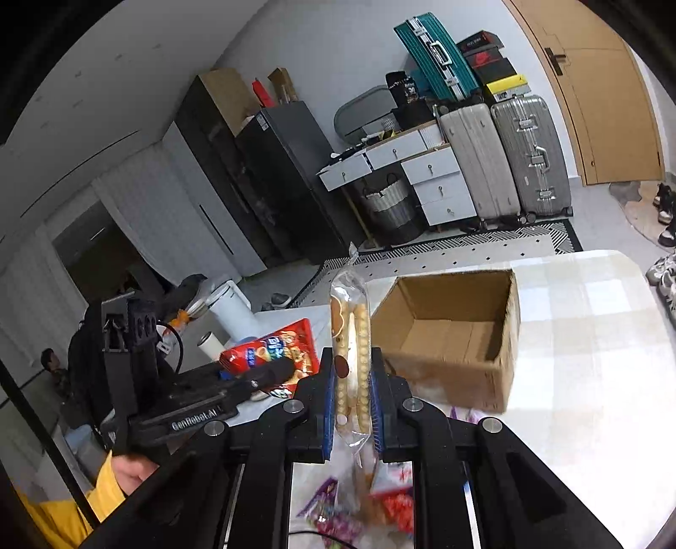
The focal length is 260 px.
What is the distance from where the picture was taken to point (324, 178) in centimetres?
191.3

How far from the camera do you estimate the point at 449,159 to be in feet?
4.563

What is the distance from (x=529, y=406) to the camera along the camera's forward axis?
25.7 centimetres

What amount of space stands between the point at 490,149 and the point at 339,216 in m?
1.388

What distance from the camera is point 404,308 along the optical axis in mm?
464

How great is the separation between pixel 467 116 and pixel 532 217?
29.51 inches

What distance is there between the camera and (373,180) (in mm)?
1957

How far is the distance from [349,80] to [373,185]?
101.9cm

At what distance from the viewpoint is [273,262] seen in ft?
10.449

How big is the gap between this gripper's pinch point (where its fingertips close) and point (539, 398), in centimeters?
29.7

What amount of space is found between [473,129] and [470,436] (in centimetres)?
165.2

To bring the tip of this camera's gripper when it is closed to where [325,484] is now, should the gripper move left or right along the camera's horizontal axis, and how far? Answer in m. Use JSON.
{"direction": "left", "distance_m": 0.037}

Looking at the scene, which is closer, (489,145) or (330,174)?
(489,145)

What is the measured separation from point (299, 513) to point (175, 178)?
4.039m

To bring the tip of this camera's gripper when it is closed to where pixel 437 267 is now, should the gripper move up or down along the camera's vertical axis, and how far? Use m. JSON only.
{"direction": "up", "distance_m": 0.192}

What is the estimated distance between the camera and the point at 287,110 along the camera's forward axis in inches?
72.65

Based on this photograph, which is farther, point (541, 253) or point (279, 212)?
point (279, 212)

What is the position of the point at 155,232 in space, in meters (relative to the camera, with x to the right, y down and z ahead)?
(-2.637, -0.816, 2.731)

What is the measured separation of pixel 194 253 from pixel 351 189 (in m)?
2.476

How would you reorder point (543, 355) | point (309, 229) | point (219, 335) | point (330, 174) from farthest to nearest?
point (309, 229) → point (330, 174) → point (219, 335) → point (543, 355)

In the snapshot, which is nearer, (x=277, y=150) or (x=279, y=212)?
(x=277, y=150)

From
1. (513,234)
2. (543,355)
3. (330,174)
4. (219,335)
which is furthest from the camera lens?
(330,174)

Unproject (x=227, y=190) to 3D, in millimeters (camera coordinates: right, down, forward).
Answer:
(-1460, -1224, 2678)

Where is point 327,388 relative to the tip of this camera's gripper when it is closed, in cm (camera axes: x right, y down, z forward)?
(-0.9, -0.1, -3.8)

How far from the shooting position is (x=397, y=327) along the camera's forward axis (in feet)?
1.470

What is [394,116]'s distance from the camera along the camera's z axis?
4.798ft

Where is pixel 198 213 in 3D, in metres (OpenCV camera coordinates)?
(-2.164, -1.137, 3.139)
